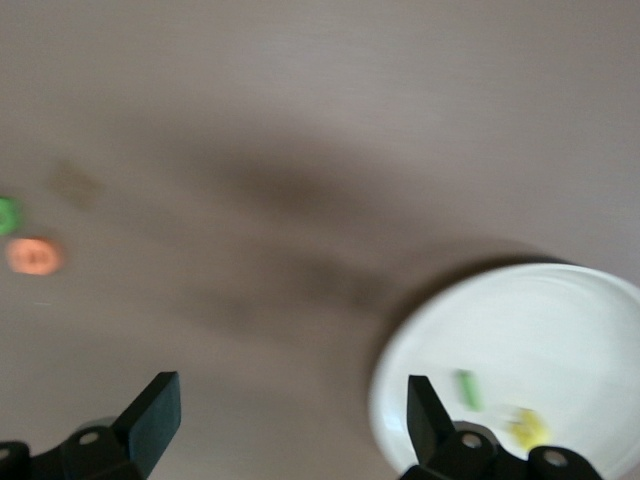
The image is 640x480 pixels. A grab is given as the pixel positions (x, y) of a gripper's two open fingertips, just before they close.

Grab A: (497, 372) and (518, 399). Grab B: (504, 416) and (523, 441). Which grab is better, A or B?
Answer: B

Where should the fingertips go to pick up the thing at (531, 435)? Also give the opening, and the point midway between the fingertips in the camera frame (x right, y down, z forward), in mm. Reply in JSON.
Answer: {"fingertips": [[502, 421], [545, 422]], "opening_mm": 32, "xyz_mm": [148, 132, 281]}

